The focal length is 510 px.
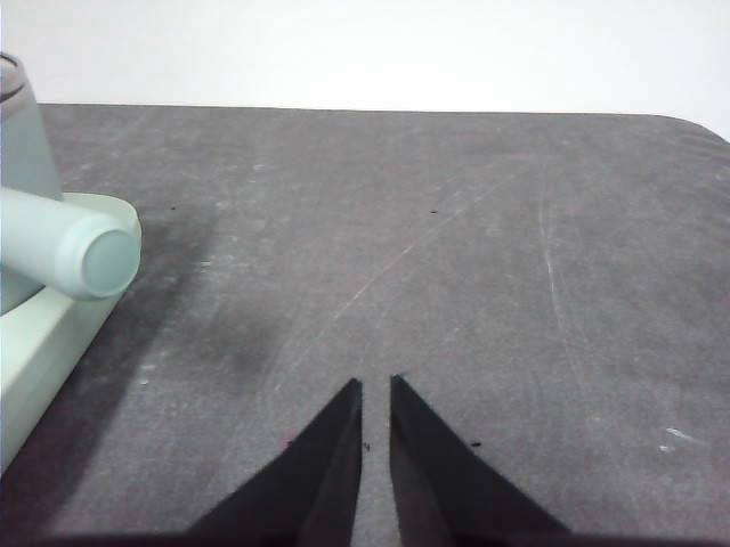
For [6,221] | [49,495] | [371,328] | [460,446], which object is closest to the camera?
[460,446]

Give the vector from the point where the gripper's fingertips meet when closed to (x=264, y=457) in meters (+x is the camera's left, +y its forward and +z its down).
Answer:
(0.052, 0.118, 0.057)

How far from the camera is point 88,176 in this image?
48.9 centimetres

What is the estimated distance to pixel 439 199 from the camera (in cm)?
47.2

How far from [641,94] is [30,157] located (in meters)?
0.70

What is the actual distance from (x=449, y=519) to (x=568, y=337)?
27.2 cm

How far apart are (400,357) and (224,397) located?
0.10 metres

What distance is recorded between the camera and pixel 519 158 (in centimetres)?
55.8

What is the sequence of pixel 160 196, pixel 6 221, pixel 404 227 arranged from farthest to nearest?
1. pixel 160 196
2. pixel 404 227
3. pixel 6 221

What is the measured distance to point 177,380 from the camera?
0.28m

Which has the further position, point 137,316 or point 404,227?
point 404,227

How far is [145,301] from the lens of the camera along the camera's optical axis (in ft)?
1.10

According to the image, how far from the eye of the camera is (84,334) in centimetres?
26.1

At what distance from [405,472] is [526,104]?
2.207 feet

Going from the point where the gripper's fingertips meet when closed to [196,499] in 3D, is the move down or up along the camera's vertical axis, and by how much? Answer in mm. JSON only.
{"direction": "down", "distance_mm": 69}

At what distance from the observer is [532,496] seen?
0.23 m

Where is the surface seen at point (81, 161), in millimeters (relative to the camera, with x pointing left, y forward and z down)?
(292, 516, -111)

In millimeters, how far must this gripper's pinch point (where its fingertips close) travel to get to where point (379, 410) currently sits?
150

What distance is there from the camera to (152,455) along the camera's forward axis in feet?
0.79

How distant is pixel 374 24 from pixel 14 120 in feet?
1.64

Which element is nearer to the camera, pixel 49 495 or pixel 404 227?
pixel 49 495

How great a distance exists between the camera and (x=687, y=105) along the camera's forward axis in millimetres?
685

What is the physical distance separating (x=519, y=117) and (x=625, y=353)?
451mm

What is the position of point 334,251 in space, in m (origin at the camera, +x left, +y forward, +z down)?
(0.030, 0.393, -0.016)

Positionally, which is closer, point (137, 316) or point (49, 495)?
point (49, 495)

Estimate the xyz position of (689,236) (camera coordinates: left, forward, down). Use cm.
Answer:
(-26.1, 42.8, -2.9)

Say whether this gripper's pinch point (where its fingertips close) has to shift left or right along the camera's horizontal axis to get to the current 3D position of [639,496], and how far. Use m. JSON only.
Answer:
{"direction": "right", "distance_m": 0.117}
